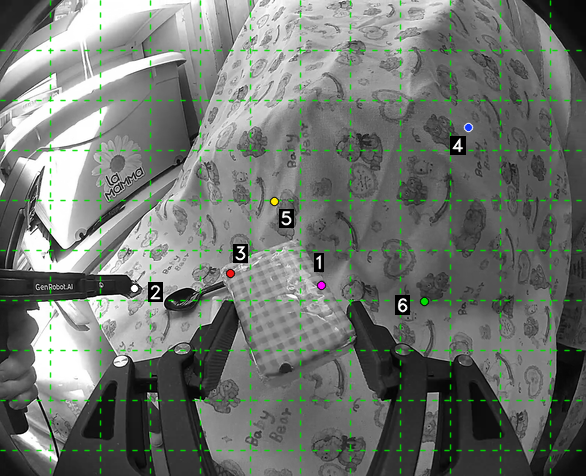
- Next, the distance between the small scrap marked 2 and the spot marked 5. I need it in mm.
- Roughly 165 millimeters
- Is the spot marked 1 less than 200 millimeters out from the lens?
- Yes
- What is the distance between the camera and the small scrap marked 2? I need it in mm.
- Roughly 180 millimeters
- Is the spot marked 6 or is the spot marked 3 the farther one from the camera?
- The spot marked 6
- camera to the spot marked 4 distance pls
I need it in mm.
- Roughly 124 millimeters
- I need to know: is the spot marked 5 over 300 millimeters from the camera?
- No
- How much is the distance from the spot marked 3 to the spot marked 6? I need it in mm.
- Roughly 167 millimeters
